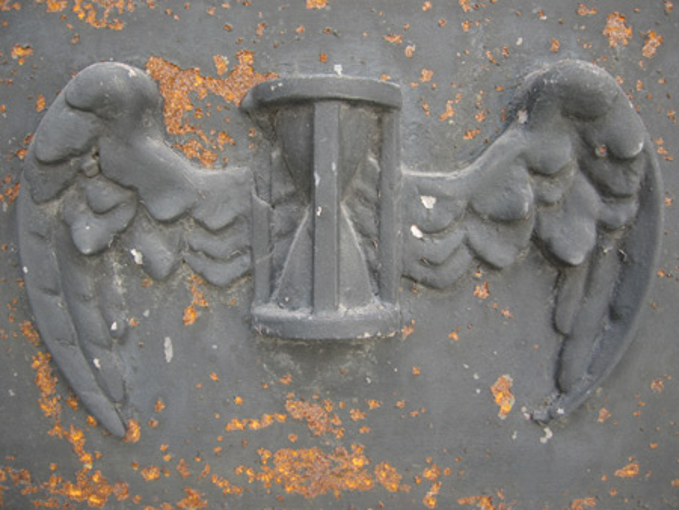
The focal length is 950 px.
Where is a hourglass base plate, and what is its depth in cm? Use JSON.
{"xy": [326, 323], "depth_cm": 43.5}
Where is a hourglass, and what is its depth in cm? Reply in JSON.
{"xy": [326, 208], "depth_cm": 43.9}
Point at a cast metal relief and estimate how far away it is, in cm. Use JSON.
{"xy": [335, 219], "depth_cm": 44.1}
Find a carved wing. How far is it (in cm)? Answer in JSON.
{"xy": [115, 215], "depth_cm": 46.2}
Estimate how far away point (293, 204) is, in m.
0.462
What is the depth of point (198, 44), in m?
0.465
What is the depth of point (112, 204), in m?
0.459
